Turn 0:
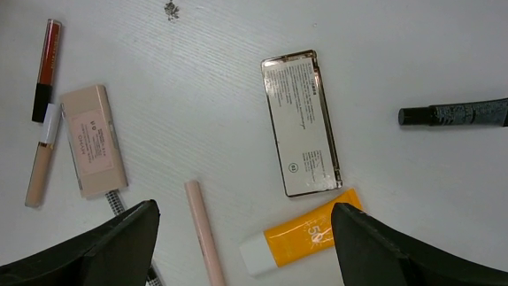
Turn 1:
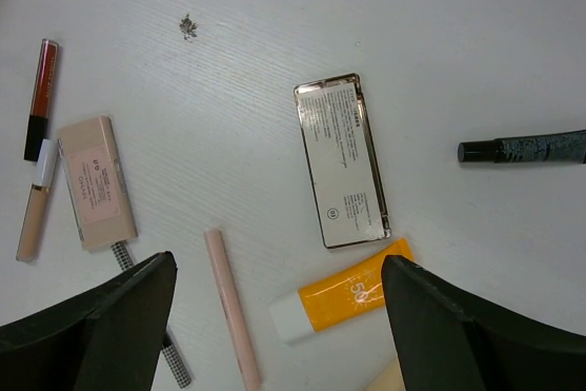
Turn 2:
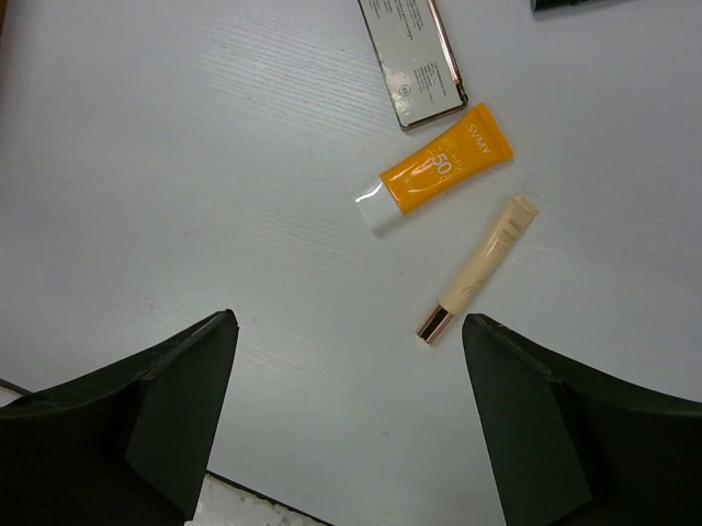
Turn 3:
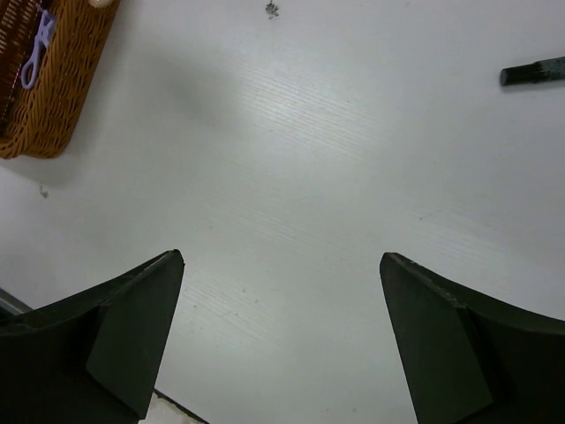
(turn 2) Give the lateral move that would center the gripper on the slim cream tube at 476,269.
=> 91mm to the right.
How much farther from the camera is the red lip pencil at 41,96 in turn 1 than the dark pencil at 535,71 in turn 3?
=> 49mm.
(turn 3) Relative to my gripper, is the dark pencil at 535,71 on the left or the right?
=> Right.
